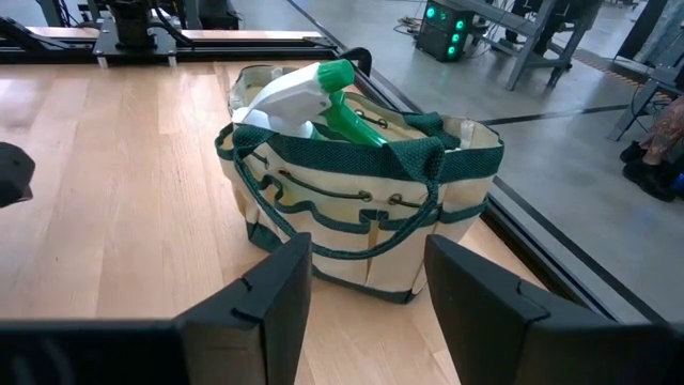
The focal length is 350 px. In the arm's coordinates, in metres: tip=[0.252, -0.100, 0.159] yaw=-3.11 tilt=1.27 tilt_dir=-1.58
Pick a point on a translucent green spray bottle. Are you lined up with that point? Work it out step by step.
Translucent green spray bottle: pixel (320, 96)
Going straight down, the gripper lands: below the picture
Gap right in the picture ~ -0.023 m
Gap up in the picture ~ 0.124 m
Picture right, in the arm's axes = (cos(yaw), sin(yaw)) = (cos(-3.11), sin(-3.11)) = (-1.000, -0.032)
Picture up, in the arm's axes = (-sin(yaw), cos(yaw)) = (0.032, -1.000)
Move = gap right * picture right + gap up * picture up = -0.023 * (-1.000, -0.032) + 0.124 * (0.032, -1.000) = (0.027, -0.123) m
New position = tip + move = (0.252, -0.100) + (0.027, -0.123) = (0.279, -0.223) m
Length of the move = sqrt(0.027**2 + (-0.123)**2) = 0.126 m
Lined up (within 0.02 m)? 0.126 >= 0.02, so no
